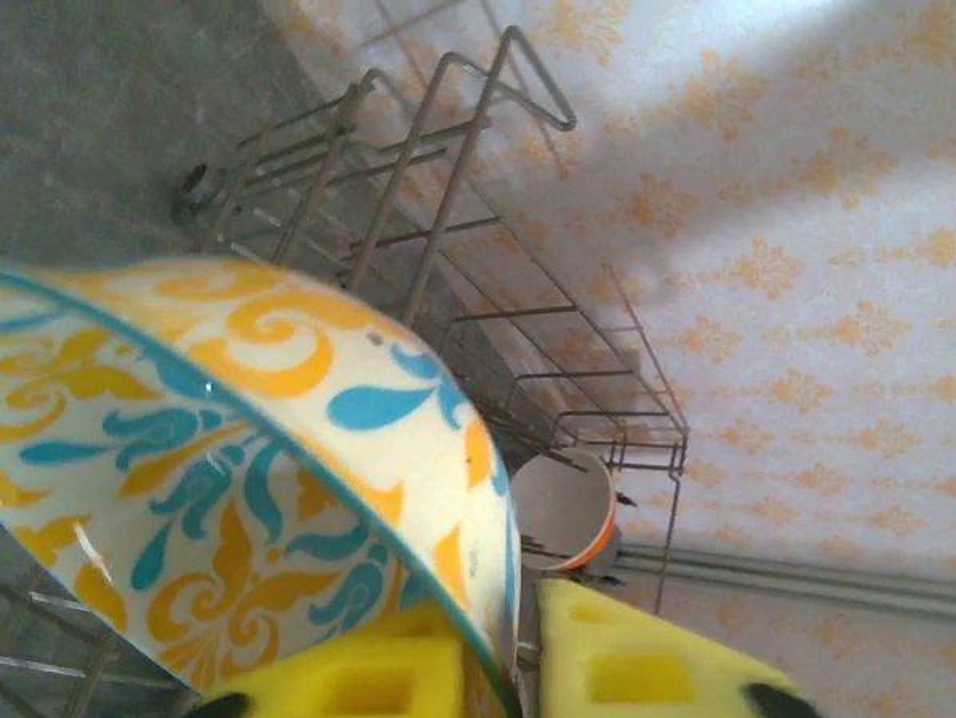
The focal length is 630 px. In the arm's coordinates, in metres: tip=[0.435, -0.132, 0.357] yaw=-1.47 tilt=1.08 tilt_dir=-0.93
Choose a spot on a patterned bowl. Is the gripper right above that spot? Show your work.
Patterned bowl: at (250, 470)
Where the gripper would land: (170, 544)
Offset right in the picture ≈ 0.014 m
Offset up in the picture ≈ 0.017 m
Picture right, in the arm's axes = (cos(yaw), sin(yaw)) = (cos(-1.47), sin(-1.47)) = (0.101, -0.995)
Picture up, in the arm's axes = (-sin(yaw), cos(yaw)) = (0.995, 0.101)
Move = offset right × picture right + offset up × picture up = 0.014 × (0.101, -0.995) + 0.017 × (0.995, 0.101) = (0.018, -0.012) m
Goal = tip + move = (0.435, -0.132) + (0.018, -0.012) = (0.453, -0.144) m
Length of the move = √(0.018² + (-0.012)²) = 0.022 m
Lined up (within 0.02 m)? 0.022 ≥ 0.02, so no
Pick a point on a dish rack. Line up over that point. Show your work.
Dish rack: at (278, 203)
Where the gripper would land: (170, 544)
Offset right in the picture ≈ 0.212 m
Offset up in the picture ≈ 0.177 m
Picture right, in the arm's axes = (cos(yaw), sin(yaw)) = (cos(-1.47), sin(-1.47)) = (0.101, -0.995)
Picture up, in the arm's axes = (-sin(yaw), cos(yaw)) = (0.995, 0.101)
Move = offset right × picture right + offset up × picture up = 0.212 × (0.101, -0.995) + 0.177 × (0.995, 0.101) = (0.198, -0.193) m
Goal = tip + move = (0.435, -0.132) + (0.198, -0.193) = (0.633, -0.325) m
Length of the move = √(0.198² + (-0.193)²) = 0.277 m
Lined up before moving (within 0.02 m)? 0.277 ≥ 0.02, so no
